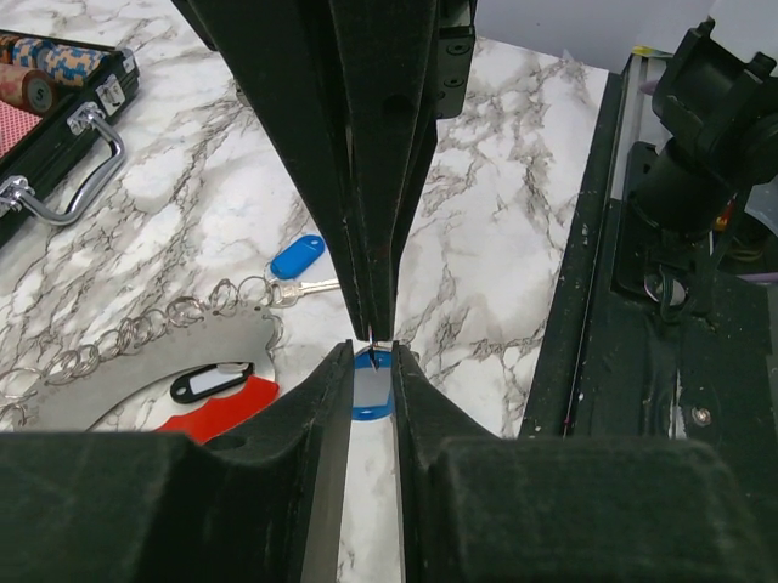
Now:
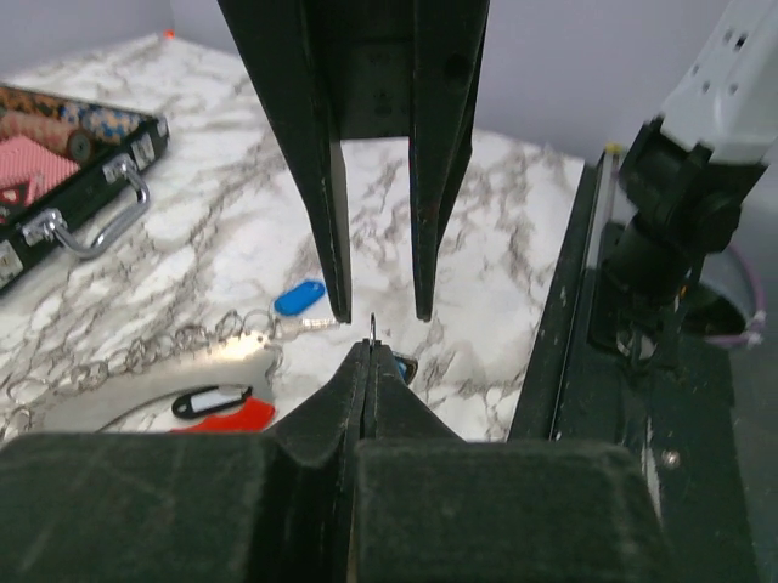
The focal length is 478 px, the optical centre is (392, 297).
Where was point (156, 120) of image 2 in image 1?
[120, 55]
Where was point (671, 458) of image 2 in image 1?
[702, 415]
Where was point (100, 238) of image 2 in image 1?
[75, 201]
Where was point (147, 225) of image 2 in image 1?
[125, 182]
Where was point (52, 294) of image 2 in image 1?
[32, 270]
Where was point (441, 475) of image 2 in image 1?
on the gripper
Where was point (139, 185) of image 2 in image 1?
[110, 135]
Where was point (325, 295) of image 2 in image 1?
[325, 253]
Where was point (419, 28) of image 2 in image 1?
moved
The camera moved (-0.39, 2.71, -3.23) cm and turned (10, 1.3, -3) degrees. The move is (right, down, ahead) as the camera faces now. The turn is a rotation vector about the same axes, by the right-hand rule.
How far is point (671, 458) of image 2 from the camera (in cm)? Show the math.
Same point in image 1: (702, 415)
Lens distortion: small
Without the rotation = (702, 415) rotated by (-10, -1.3, 3) degrees = (697, 523)
Parallax in y = 523 - 458 = 65 px
Pixels from centre = 523 - 297 = 226 px
Depth = (focal length * move down - pixels from centre * move ahead) / parallax = (478 * 2.71 - 226 * (-3.23)) / 65 = (1295.38 - (-729.98)) / 65 = 2025.36 / 65 = 31.2 cm
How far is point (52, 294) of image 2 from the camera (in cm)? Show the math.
Same point in image 1: (32, 270)
Lens distortion: small
Without the rotation = (32, 270) rotated by (-10, -1.3, 3) degrees = (14, 334)
Parallax in y = 334 - 294 = 40 px
Pixels from centre = 334 - 297 = 37 px
Depth = (focal length * move down - pixels from centre * move ahead) / parallax = (478 * 2.71 - 37 * (-3.23)) / 40 = (1295.38 - (-119.51)) / 40 = 1414.89 / 40 = 35.4 cm
